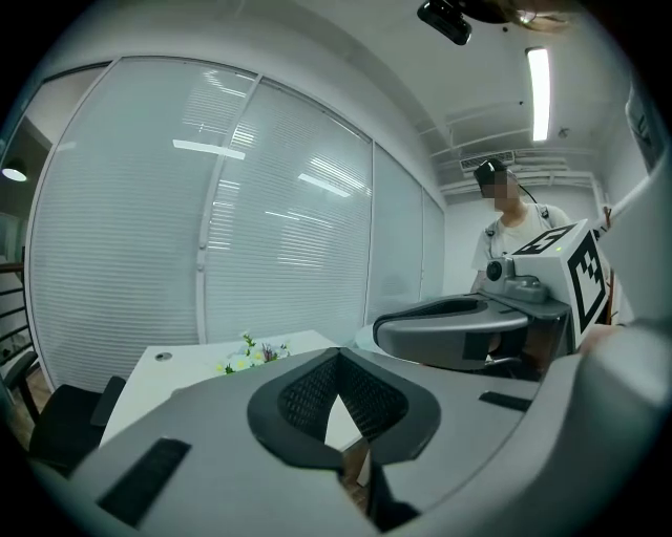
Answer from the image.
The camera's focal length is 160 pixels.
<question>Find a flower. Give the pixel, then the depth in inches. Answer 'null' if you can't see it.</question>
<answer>(x=253, y=356), 10.6 in</answer>
